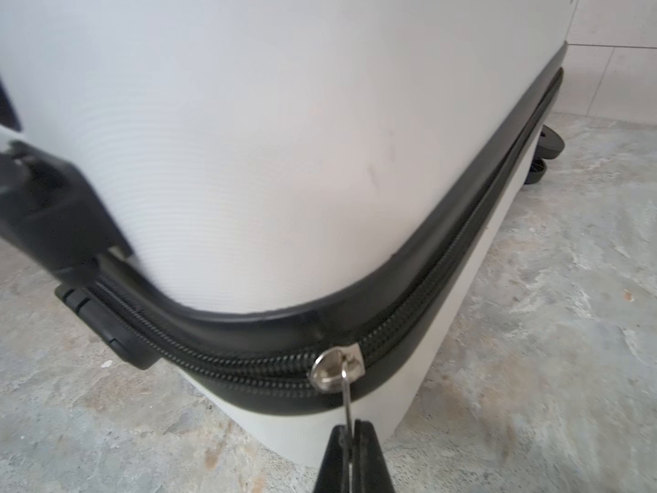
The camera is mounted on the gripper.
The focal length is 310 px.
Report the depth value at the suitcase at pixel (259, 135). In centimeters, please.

5.9 centimeters.

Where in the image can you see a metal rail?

Not in this picture.

